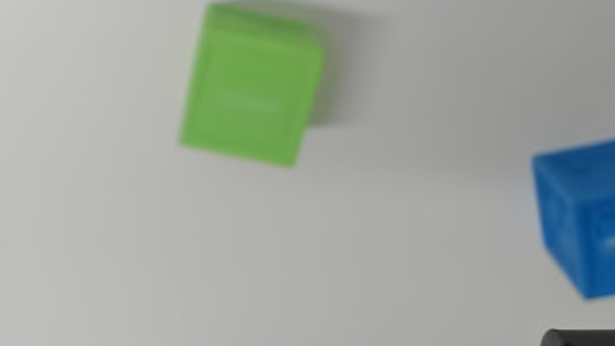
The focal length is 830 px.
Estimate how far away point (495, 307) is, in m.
0.45
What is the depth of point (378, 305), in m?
0.45
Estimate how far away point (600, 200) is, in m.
0.37
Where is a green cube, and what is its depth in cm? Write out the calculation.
Pixel: (256, 74)
Opposite edges: (193, 72), (314, 97)
Apparent size = √((314 - 193)² + (97 - 72)²) = 124 px
True size ≈ 5.4 cm
Distance from the camera = focal length · true size / apparent size = 830 · 5.4 / 124 = 36.1 cm
